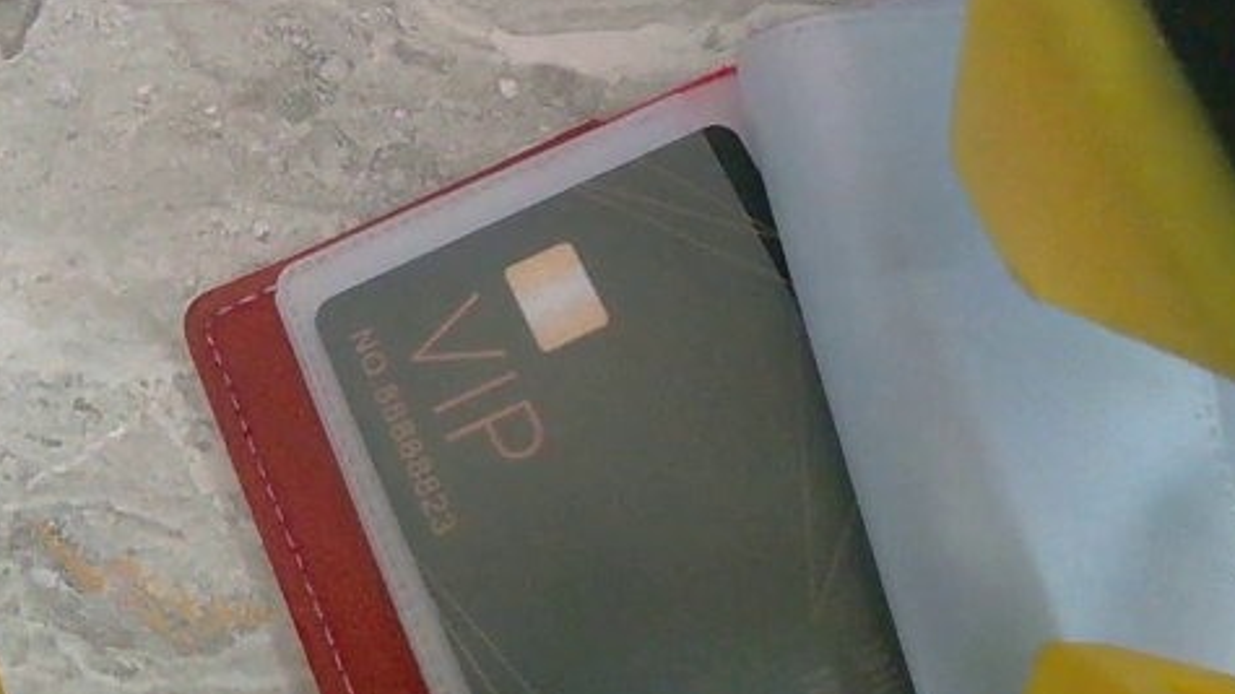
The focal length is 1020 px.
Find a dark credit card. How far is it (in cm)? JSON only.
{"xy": [581, 388], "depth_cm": 11.4}
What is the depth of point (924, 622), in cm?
10.1
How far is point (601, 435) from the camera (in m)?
0.11
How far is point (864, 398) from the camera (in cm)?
10.5
